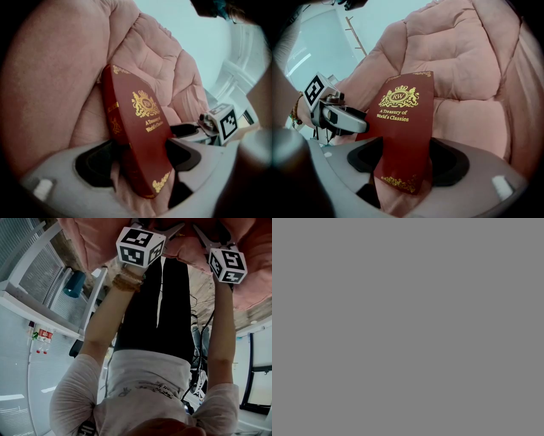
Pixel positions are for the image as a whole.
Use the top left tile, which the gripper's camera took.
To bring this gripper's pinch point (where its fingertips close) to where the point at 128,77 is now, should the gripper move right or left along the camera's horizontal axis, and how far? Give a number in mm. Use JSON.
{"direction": "left", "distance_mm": 29}

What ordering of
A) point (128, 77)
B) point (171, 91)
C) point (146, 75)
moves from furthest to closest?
point (171, 91) → point (146, 75) → point (128, 77)

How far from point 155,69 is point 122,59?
17.6cm

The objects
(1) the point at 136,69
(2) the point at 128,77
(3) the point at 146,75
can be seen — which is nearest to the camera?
(2) the point at 128,77

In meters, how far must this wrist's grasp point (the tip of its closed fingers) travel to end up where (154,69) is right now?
0.315

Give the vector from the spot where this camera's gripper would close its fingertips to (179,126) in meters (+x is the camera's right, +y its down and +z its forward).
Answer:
(0.129, 0.004, 0.080)

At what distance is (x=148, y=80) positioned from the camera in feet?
0.920

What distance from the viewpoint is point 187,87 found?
1.019ft

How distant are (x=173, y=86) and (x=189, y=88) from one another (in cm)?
9.2

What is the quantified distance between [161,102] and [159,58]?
249 mm

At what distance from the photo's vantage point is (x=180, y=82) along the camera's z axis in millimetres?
323

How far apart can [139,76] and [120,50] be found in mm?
123

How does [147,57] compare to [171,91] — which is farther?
[171,91]

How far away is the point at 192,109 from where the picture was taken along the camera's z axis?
243 millimetres

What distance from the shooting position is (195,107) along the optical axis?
238 millimetres

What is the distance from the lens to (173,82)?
0.340 metres

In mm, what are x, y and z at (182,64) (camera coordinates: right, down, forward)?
(285, -285, 318)

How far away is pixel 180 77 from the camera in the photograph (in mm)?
322

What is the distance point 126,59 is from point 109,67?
0.118 meters

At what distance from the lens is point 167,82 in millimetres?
318

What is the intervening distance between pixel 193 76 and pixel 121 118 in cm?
46.3

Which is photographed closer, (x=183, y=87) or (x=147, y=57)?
(x=147, y=57)

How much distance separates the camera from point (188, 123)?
178 millimetres

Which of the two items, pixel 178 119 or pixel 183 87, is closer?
pixel 178 119

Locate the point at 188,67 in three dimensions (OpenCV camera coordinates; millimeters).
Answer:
(316, -260, 303)

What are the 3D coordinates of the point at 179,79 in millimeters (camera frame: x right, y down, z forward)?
(245, -176, 325)
